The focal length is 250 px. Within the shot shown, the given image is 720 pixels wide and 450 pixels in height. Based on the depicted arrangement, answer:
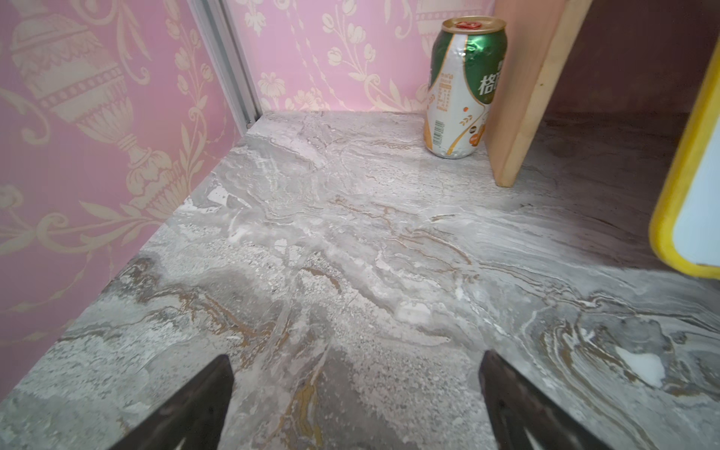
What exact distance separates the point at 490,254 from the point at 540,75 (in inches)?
5.11

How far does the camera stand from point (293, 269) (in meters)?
0.206

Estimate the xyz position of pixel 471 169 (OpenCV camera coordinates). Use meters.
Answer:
(0.126, -0.054, 0.278)

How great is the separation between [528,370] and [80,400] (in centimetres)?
26.7

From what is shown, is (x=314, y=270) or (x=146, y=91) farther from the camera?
(x=146, y=91)

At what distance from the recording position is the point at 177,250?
9.00 inches

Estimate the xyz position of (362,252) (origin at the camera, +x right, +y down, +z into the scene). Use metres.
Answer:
(0.004, 0.024, 0.213)

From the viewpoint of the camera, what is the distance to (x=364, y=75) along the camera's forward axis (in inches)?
15.69

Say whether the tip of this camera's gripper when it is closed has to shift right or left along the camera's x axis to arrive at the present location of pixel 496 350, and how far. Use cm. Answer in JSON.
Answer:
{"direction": "right", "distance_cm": 8.5}

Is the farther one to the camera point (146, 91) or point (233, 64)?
point (233, 64)

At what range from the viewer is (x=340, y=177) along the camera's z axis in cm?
28.6

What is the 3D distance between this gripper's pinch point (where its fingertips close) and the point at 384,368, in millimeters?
68

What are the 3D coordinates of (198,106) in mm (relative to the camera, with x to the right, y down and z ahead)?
(-230, -156, 366)

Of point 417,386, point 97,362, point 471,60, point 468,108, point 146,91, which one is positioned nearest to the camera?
point 417,386

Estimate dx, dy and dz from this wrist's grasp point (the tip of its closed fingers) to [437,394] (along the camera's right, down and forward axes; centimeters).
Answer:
(4.5, 4.1, 4.7)

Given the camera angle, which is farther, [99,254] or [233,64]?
[233,64]

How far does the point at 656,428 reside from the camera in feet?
0.413

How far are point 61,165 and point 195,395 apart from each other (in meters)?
0.278

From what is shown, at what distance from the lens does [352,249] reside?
0.216m

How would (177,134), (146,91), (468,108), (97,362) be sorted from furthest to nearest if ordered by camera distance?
(177,134)
(146,91)
(468,108)
(97,362)

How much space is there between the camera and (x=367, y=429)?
0.439ft

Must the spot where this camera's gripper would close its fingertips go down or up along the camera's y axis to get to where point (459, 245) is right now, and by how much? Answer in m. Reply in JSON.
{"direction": "up", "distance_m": 0.032}

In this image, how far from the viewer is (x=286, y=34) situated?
38.1 centimetres

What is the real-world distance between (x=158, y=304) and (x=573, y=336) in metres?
0.289

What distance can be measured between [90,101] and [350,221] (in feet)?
0.888

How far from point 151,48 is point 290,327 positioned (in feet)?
1.127

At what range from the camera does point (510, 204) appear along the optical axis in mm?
238
